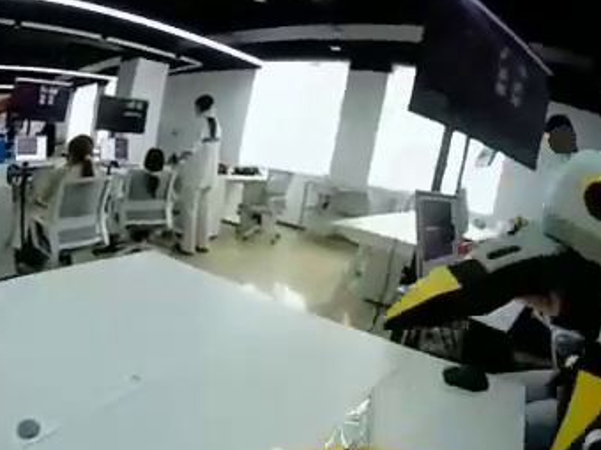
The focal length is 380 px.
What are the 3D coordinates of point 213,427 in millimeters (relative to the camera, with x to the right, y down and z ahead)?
(-133, 281, 465)

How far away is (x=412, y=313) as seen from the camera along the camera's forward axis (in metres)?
0.184

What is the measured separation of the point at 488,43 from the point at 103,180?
2.448m

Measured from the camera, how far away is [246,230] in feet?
15.391

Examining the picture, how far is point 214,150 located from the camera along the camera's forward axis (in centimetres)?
360.4

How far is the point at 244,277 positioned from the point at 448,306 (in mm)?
3216

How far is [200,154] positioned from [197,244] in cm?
99.9

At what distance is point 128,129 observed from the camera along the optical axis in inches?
134.73

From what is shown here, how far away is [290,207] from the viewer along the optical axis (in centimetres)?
536.9

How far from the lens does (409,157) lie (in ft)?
15.471

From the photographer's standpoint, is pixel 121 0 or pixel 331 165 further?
pixel 331 165

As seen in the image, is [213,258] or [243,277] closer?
[243,277]

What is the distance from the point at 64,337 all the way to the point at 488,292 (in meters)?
0.736

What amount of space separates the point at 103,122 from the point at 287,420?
3.552m

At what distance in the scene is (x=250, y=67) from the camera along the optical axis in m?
5.838

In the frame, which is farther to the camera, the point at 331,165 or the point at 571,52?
the point at 331,165

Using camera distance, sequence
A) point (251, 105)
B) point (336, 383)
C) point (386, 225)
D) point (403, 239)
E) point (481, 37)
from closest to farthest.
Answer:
point (336, 383) → point (481, 37) → point (403, 239) → point (386, 225) → point (251, 105)

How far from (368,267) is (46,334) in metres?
2.715

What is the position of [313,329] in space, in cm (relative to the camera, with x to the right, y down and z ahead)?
(2.8, 23.9, 84.0)

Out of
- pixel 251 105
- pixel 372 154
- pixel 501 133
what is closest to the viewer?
pixel 501 133

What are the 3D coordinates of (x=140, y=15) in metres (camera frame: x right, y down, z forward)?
(-1.946, -2.509, 3.630)

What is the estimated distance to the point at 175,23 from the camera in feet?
13.562

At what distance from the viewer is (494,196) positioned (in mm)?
4125
